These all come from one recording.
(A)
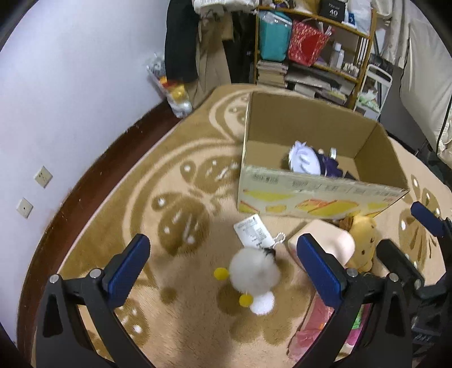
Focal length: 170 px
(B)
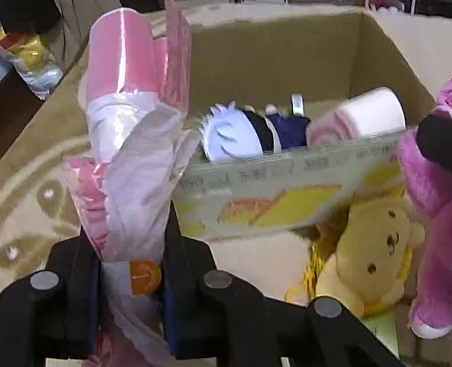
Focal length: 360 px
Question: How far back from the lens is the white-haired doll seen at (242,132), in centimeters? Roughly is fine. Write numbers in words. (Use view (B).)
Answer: thirty centimetres

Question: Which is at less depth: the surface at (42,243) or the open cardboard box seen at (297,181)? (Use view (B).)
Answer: the open cardboard box seen at (297,181)

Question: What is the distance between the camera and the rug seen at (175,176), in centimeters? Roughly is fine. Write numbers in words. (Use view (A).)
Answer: thirty centimetres

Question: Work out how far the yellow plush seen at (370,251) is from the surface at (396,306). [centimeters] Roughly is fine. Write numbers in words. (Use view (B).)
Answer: six centimetres

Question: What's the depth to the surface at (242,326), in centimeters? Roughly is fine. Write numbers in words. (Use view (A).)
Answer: sixteen centimetres

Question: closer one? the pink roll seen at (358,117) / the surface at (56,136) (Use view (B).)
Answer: the pink roll seen at (358,117)

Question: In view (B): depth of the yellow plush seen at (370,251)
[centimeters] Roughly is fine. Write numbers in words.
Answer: twenty-four centimetres

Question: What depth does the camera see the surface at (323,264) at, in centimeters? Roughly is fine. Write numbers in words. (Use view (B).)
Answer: twenty-seven centimetres

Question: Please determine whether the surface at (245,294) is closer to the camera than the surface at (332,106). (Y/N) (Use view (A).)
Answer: Y

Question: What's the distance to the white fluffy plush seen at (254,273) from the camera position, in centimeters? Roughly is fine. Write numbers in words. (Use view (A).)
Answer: seventeen centimetres

